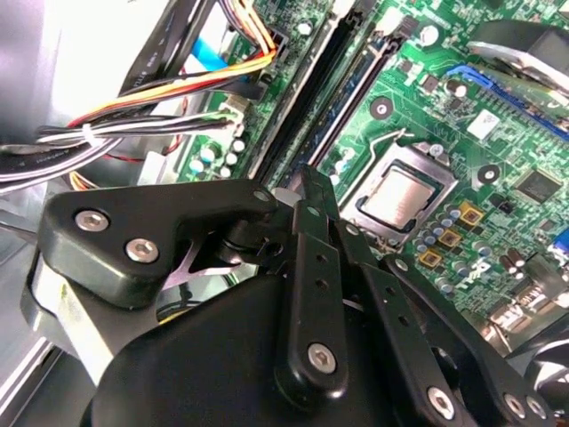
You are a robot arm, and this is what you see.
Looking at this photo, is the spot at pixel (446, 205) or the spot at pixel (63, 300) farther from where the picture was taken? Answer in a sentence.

My answer is the spot at pixel (446, 205).

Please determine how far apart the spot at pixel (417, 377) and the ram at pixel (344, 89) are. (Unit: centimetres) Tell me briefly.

14.2 centimeters

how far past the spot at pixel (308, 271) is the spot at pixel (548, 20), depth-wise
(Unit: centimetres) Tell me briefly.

7.1 centimeters behind.

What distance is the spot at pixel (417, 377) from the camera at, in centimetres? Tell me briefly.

Estimated at 7.0 centimeters.

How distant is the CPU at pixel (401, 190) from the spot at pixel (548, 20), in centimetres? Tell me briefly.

Approximately 10.1 centimeters.

